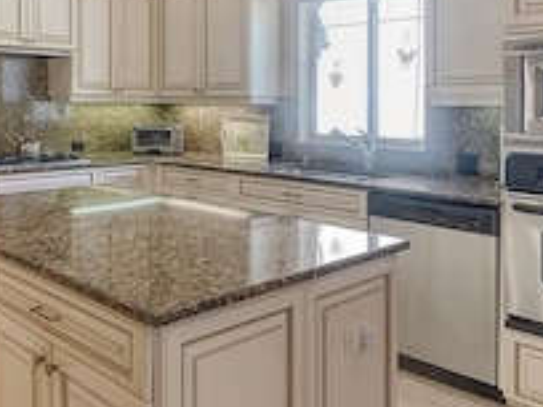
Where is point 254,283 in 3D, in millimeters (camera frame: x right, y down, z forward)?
(-55, 175, 1524)

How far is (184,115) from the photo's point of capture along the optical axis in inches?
206

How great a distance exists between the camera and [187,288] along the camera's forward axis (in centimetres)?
147

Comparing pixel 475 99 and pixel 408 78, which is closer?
pixel 475 99

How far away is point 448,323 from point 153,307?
2.16m

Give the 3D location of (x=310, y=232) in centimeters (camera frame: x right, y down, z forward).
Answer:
(10, 8, 206)

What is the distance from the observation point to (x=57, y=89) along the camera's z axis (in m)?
4.55

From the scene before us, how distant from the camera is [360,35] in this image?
4172 millimetres

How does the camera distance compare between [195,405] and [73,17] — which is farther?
[73,17]

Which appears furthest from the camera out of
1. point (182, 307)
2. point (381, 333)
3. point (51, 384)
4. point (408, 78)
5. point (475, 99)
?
point (408, 78)

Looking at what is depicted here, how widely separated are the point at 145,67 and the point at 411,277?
2.69 m

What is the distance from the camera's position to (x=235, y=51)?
4372 mm

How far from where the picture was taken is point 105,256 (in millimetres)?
1692

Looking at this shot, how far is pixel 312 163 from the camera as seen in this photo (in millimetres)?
4402

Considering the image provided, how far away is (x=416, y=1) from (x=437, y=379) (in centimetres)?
212

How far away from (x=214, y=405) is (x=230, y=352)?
12 cm

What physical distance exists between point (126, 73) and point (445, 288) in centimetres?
284

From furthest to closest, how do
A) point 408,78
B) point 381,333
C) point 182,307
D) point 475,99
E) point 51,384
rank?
point 408,78 → point 475,99 → point 381,333 → point 51,384 → point 182,307

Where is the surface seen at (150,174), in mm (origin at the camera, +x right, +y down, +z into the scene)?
(-913, -227, 4551)

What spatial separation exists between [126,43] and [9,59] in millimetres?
902

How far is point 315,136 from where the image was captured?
14.7ft

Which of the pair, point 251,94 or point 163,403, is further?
point 251,94

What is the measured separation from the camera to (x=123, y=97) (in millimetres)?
4748
